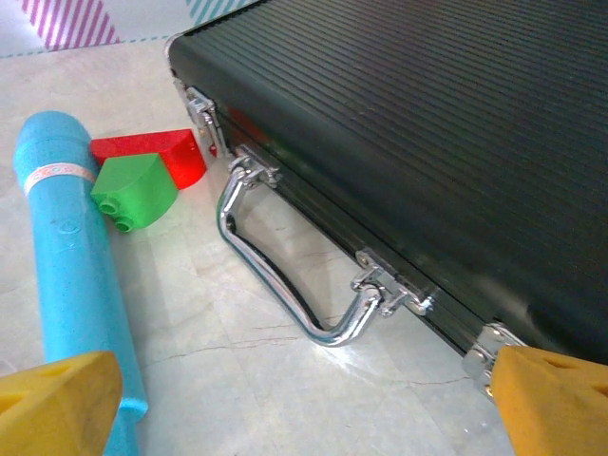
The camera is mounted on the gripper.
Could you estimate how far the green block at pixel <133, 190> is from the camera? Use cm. I'd say 20.0 cm.
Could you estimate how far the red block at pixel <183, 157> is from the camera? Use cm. Estimated at 22.0 cm.
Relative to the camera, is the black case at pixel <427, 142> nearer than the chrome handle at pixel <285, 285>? yes
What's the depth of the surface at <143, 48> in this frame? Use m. The depth is 0.372 m.
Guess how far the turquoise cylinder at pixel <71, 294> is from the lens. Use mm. Looks like 155 mm.
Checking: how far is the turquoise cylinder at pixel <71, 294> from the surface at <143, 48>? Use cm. Approximately 30.7 cm.
